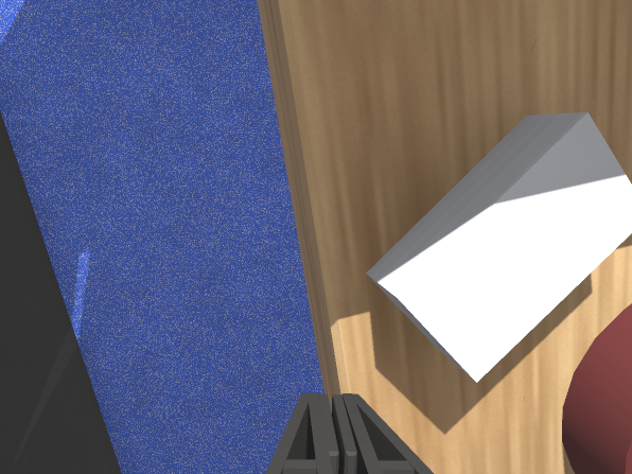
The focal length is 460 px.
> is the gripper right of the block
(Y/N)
N
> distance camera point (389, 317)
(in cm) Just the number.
13.0
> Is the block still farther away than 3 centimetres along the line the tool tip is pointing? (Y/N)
N
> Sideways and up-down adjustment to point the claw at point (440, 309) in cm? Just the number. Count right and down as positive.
(2.8, -2.3)
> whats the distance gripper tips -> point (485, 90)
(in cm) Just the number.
9.3
